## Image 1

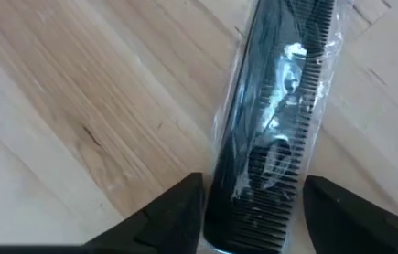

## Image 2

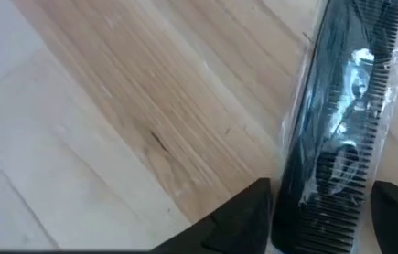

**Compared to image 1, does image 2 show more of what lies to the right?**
no

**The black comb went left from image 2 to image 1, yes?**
yes

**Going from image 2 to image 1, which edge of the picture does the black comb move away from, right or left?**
right

